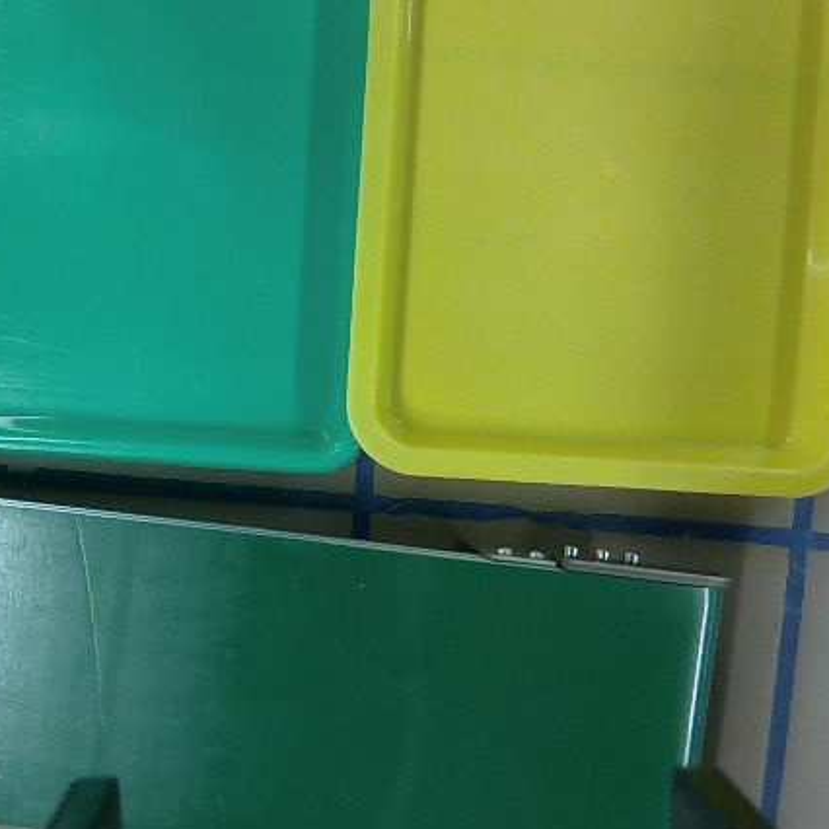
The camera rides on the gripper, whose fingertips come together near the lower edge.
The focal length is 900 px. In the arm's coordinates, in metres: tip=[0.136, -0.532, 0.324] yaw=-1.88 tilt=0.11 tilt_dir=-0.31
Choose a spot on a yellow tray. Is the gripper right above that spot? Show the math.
Yellow tray: pixel (623, 205)
Spot straight below the gripper: (352, 602)
Error right in the picture ≈ 0.150 m
Error up in the picture ≈ 0.201 m
Picture right, in the arm's axes = (cos(yaw), sin(yaw)) = (cos(-1.88), sin(-1.88)) = (-0.304, -0.953)
Picture up, in the arm's axes = (-sin(yaw), cos(yaw)) = (0.953, -0.304)
Move = error right · picture right + error up · picture up = 0.150 · (-0.304, -0.953) + 0.201 · (0.953, -0.304) = (0.146, -0.204) m
New position = tip + move = (0.136, -0.532) + (0.146, -0.204) = (0.282, -0.736) m
Distance to move = √(0.146² + (-0.204)²) = 0.251 m
Lined up (within 0.02 m)? 0.251 ≥ 0.02, so no
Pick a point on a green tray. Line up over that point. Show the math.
Green tray: pixel (121, 183)
Spot straight below the gripper: (352, 602)
Error right in the picture ≈ -0.117 m
Error up in the picture ≈ 0.215 m
Picture right, in the arm's axes = (cos(yaw), sin(yaw)) = (cos(-1.88), sin(-1.88)) = (-0.304, -0.953)
Picture up, in the arm's axes = (-sin(yaw), cos(yaw)) = (0.953, -0.304)
Move = error right · picture right + error up · picture up = -0.117 · (-0.304, -0.953) + 0.215 · (0.953, -0.304) = (0.240, 0.046) m
New position = tip + move = (0.136, -0.532) + (0.240, 0.046) = (0.376, -0.486) m
Distance to move = √(0.240² + 0.046²) = 0.244 m
Lined up already (within 0.02 m)? 0.244 ≥ 0.02, so no
